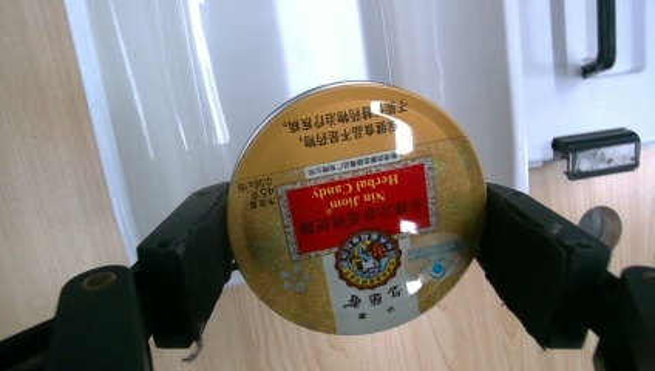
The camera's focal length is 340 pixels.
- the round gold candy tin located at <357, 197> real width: 7 centimetres
